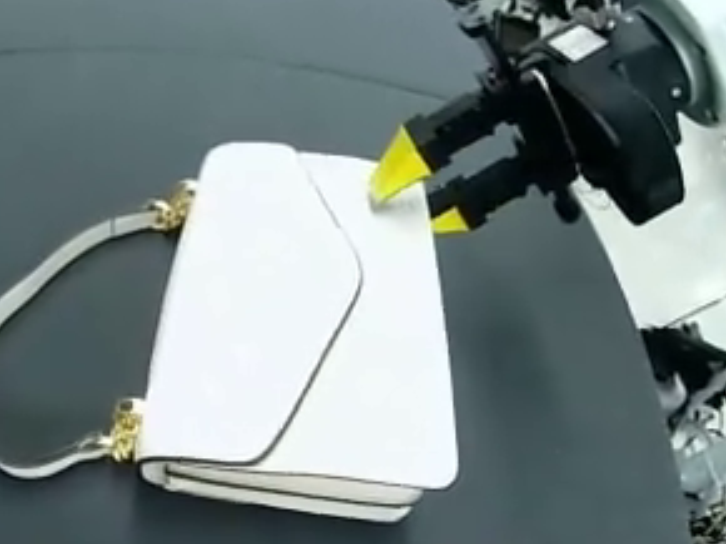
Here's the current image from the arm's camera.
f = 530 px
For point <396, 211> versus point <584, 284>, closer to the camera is point <396, 211>.
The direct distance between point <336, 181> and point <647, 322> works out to 92.9 cm.
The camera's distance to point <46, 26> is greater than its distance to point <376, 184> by 14.1 cm.
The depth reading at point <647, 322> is 99.6 cm.
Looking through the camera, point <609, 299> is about 44.4 cm away.
